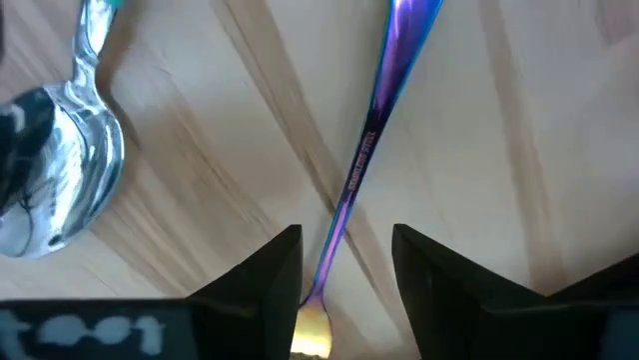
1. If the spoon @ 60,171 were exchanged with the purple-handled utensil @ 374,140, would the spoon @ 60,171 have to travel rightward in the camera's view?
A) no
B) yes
B
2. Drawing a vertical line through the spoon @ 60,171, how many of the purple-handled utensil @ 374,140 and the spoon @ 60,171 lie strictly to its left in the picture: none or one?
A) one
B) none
B
